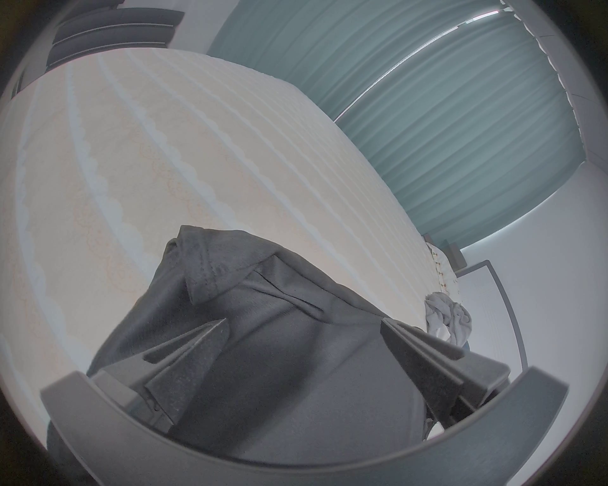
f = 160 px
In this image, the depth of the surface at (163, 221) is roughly 0.099 m.
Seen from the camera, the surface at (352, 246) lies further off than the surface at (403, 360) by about 0.199 m.
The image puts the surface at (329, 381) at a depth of 0.121 m.
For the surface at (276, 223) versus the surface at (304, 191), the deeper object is the surface at (304, 191).
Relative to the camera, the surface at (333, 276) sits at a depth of 0.196 m.
